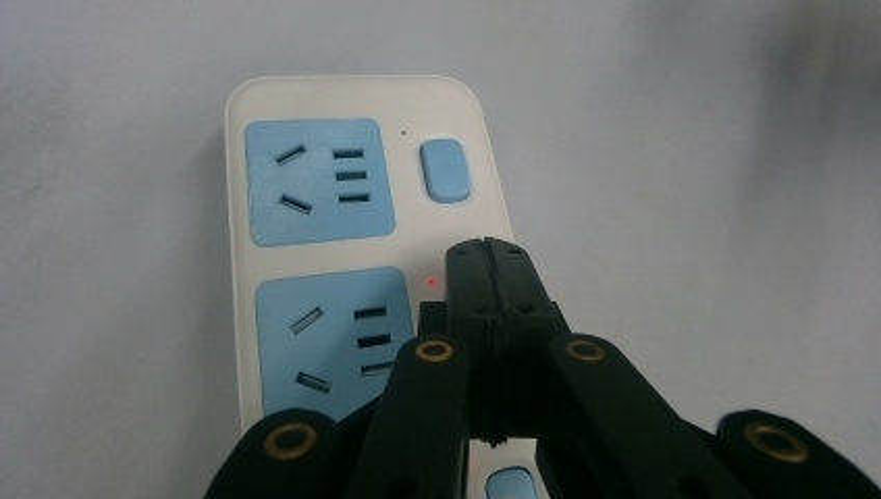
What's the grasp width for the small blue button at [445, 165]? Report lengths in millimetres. 11 millimetres
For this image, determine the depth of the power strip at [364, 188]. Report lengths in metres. 0.116 metres
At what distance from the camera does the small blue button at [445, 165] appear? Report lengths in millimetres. 122 millimetres
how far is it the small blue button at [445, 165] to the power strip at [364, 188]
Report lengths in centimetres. 2.3 centimetres
